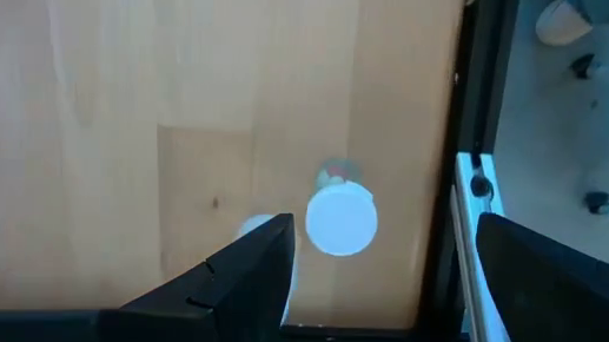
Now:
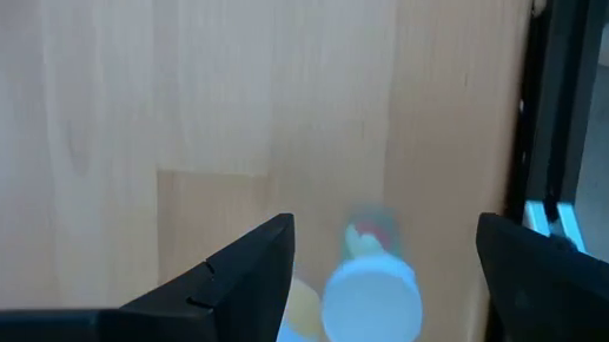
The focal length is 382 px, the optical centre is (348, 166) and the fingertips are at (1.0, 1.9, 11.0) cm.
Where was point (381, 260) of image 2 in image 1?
[348, 187]
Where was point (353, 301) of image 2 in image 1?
[328, 214]
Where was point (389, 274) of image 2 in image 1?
[353, 195]
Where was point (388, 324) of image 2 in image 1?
[352, 230]
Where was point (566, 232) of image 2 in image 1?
[485, 174]
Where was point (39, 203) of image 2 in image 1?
[46, 152]
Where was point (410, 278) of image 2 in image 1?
[369, 199]
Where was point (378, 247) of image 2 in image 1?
[344, 181]
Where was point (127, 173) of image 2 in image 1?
[131, 129]
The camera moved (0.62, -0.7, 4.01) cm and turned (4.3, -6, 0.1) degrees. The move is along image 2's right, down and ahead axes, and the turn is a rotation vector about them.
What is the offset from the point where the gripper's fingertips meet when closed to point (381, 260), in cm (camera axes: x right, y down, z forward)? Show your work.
In image 1: (348, 187)
Lens distortion: small
Without the rotation = (348, 187) rotated by (-4.3, 6, -0.1) degrees = (388, 216)
Disparity in y = 216 - 260 = -44 px
Pixels from centre = 216 - 166 = 50 px
Depth = (focal length · move down - pixels from centre · move ahead) / disparity = (382 · (-0.7) - 50 · 4.01) / (-44) = (-267.4 - 200.5) / (-44) = -467.9 / (-44) = 10.6 cm
Right of the camera = (x - centre x) · depth / focal length = (381 - 348) · 10.6 / 382 = 0.9 cm
Down from the camera = (y - centre y) · depth / focal length = (260 - 166) · 10.6 / 382 = 2.6 cm
From the fingertips = (right, down, depth) - fingertips = (0.9, 2.6, 10.6) - (1.0, 1.9, 11.0) = (-0.1, 0.7, -0.4) cm
Is that point where the fingertips would close? yes
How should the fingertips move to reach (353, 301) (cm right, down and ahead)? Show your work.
In image 1: (328, 214)
Lens distortion: small
Without the rotation = (328, 214) rotated by (-4.3, 6, -0.1) degrees = (368, 243)
Disparity in y = 243 - 301 = -58 px
Pixels from centre = 243 - 166 = 77 px
Depth = (focal length · move down - pixels from centre · move ahead) / disparity = (382 · (-0.7) - 77 · 4.01) / (-58) = (-267.4 - 308.77) / (-58) = -576.17 / (-58) = 9.9 cm
Right of the camera = (x - centre x) · depth / focal length = (353 - 348) · 9.9 / 382 = 0.1 cm
Down from the camera = (y - centre y) · depth / focal length = (301 - 166) · 9.9 / 382 = 3.5 cm
From the fingertips = (right, down, depth) - fingertips = (0.1, 3.5, 9.9) - (1.0, 1.9, 11.0) = (-0.9, 1.6, -1.1) cm
Is that point where the fingertips would close? maybe
